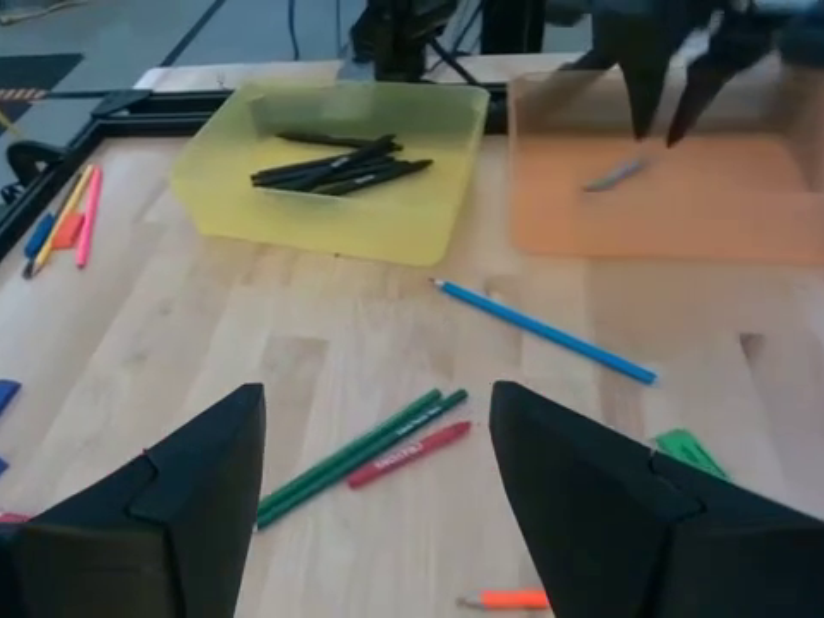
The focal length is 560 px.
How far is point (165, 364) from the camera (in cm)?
42.8
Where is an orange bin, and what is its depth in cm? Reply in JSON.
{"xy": [740, 217], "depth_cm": 38.9}
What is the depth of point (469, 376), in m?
0.384
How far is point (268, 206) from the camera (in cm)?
46.8
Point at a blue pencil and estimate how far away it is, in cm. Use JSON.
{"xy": [622, 366], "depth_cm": 36.8}
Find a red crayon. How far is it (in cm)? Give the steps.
Position in the image: (454, 431)
Endpoints: (347, 483), (469, 424)
Size in pixels = sqrt((469 - 347)^2 + (483 - 424)^2) = 136 px
Real size ≈ 8.6 cm
Depth = focal length * real size / size in pixels = 560 * 8.6 / 136 = 35.4 cm
